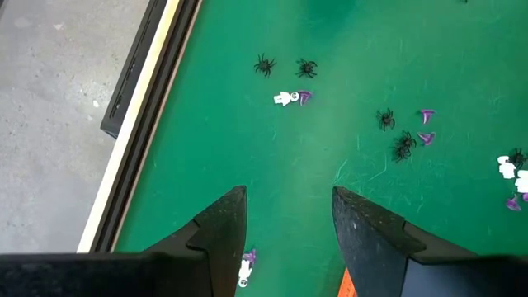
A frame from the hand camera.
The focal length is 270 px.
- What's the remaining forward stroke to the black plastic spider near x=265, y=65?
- In the gripper's forward direction, the gap from the tips to the black plastic spider near x=265, y=65 measures 31.7 centimeters.
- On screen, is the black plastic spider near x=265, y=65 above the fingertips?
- Yes.
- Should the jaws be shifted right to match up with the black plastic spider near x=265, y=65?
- no
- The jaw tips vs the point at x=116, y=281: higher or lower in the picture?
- The jaw tips are higher in the picture.
